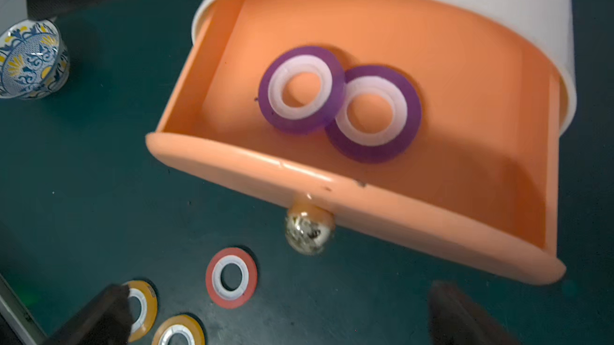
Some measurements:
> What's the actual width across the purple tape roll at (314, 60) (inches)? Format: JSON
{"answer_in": 2.0}
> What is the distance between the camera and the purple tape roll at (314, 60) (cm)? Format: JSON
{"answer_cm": 18.8}
